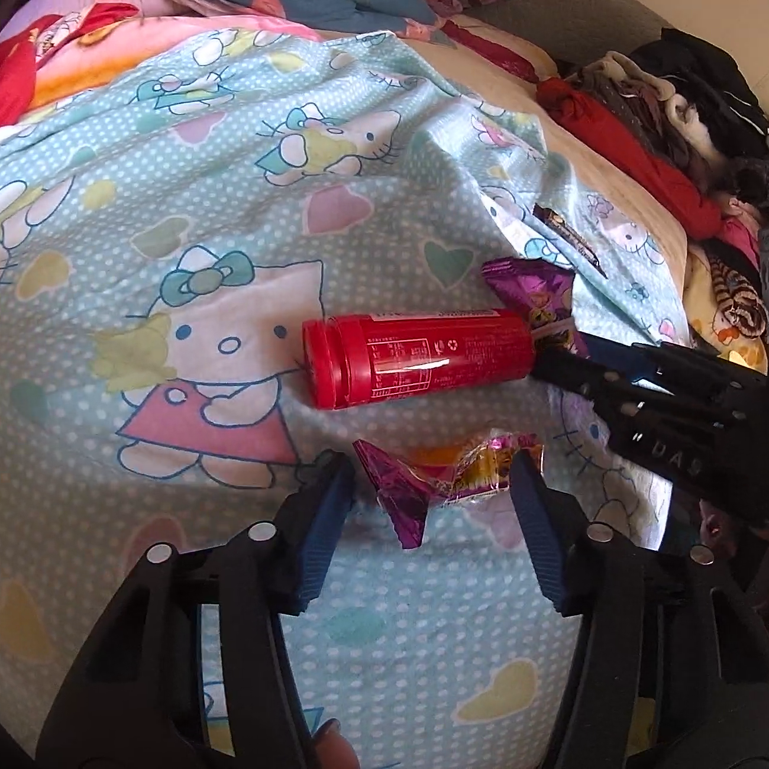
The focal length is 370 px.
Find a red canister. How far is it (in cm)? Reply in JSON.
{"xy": [359, 359], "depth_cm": 11.5}
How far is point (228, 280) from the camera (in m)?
0.133
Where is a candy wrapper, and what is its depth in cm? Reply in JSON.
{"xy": [428, 479], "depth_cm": 10.7}
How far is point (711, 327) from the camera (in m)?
0.709
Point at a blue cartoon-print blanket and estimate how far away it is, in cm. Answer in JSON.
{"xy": [149, 238], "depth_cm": 12.1}
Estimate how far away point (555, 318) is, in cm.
16.8
